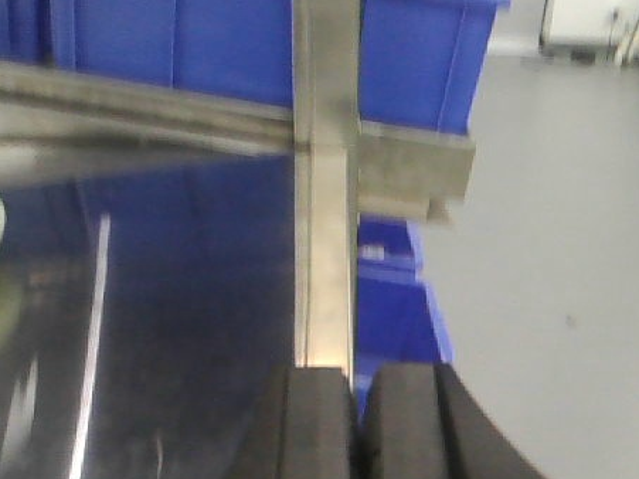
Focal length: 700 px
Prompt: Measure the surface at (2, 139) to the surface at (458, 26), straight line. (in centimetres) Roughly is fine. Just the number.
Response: 45

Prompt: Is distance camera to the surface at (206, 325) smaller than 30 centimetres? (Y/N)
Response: N.

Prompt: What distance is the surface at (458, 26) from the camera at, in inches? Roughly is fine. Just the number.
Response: 26

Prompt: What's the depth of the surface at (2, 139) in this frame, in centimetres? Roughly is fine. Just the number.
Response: 70

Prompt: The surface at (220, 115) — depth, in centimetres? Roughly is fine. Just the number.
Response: 69

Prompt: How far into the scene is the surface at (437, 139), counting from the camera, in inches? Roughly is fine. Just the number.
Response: 29

